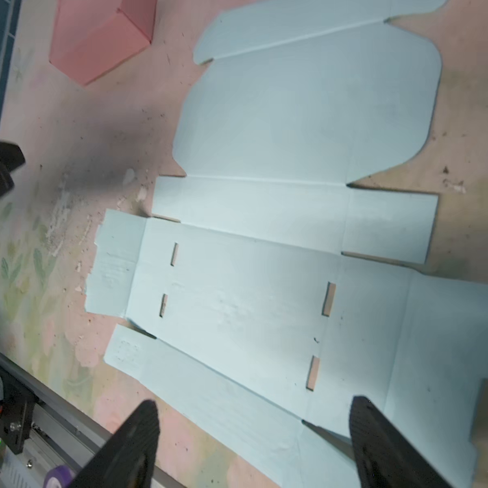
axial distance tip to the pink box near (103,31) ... 31.6 cm.
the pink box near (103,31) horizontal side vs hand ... Left.
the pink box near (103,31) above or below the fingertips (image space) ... Above.
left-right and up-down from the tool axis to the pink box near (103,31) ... 15.8 cm left, then 15.8 cm up.
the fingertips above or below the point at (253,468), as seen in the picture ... Above.
